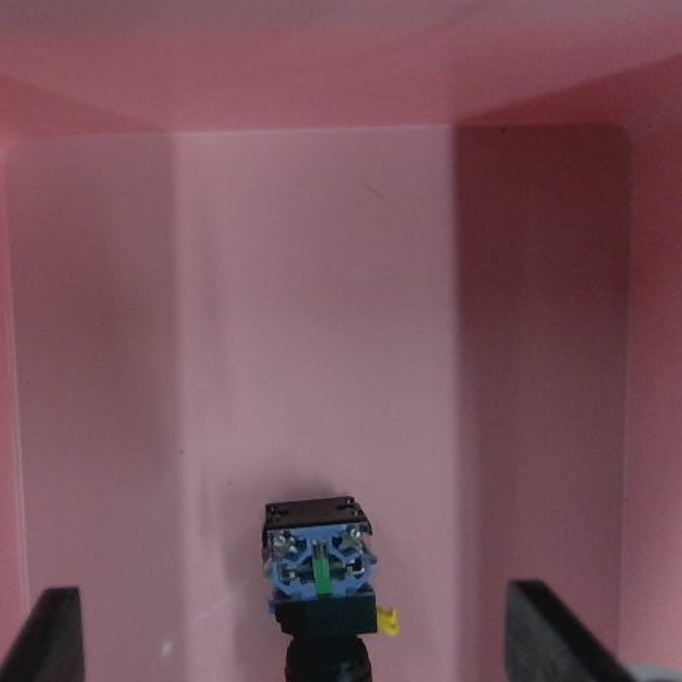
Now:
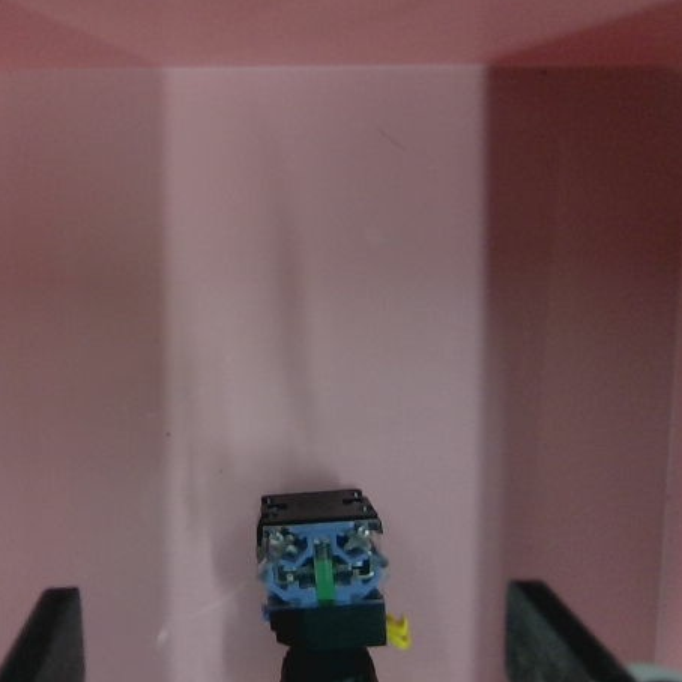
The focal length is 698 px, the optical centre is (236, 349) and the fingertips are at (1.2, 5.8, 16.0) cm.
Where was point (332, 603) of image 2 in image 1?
[329, 596]
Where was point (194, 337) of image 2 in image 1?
[203, 365]
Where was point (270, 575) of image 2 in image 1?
[275, 573]
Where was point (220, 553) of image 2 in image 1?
[230, 555]
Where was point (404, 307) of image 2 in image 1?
[387, 334]
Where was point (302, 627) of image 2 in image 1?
[303, 618]
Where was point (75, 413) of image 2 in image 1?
[99, 435]
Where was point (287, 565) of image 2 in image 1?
[289, 564]
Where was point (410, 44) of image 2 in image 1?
[386, 111]
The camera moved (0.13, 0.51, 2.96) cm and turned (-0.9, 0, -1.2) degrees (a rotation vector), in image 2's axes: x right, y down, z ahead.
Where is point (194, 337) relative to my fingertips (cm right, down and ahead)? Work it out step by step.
Same point in image 1: (203, 365)
Lens distortion: small
Corrected for the turn = (203, 365) rotated by (0.9, 0, 1.2) degrees = (203, 353)
Shift in y = 353 − 337 = 16 px
Pixels from centre = 353 − 349 = 4 px
Depth = (focal length × move down − pixels from centre × move ahead) / shift = (698 × 0.51 − 4 × 2.96) / 16 = (355.98 − 11.84) / 16 = 344.14 / 16 = 21.5 cm
Right of the camera = (x − centre x) × depth / focal length = (194 − 236) × 21.5 / 698 = -1.3 cm
Down from the camera = (y − centre y) × depth / focal length = (337 − 349) × 21.5 / 698 = -0.4 cm
From the fingertips = (right, down, depth) − fingertips = (-1.3, -0.4, 21.5) − (1.2, 5.8, 16.0) = (-2.5, -6.2, 5.5) cm
Between the fingers? no
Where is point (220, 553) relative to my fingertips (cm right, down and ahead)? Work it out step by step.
Same point in image 1: (230, 555)
Lens distortion: small
Corrected for the turn = (230, 555) rotated by (0.9, 0, 1.2) degrees = (226, 543)
Shift in y = 543 − 553 = -10 px
Pixels from centre = 543 − 349 = 194 px
Depth = (focal length × move down − pixels from centre × move ahead) / shift = (698 × 0.51 − 194 × 2.96) / (-10) = (355.98 − 574.24) / (-10) = -218.26 / (-10) = 21.8 cm
Right of the camera = (x − centre x) × depth / focal length = (220 − 236) × 21.8 / 698 = -0.5 cm
Down from the camera = (y − centre y) × depth / focal length = (553 − 349) × 21.8 / 698 = 6.4 cm
From the fingertips = (right, down, depth) − fingertips = (-0.5, 6.4, 21.8) − (1.2, 5.8, 16.0) = (-1.7, 0.6, 5.8) cm
Between the fingers? no
